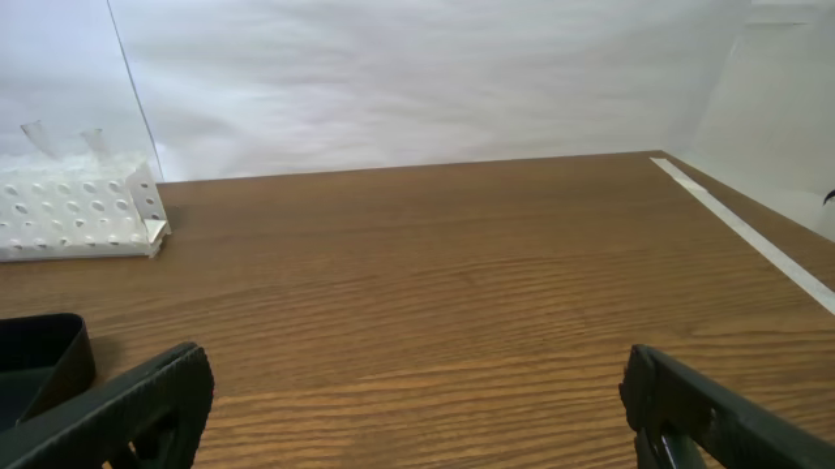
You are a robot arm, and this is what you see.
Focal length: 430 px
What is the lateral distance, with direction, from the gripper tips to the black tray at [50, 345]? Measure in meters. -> 0.272 to the left
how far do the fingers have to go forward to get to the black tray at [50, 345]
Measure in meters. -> 0.124
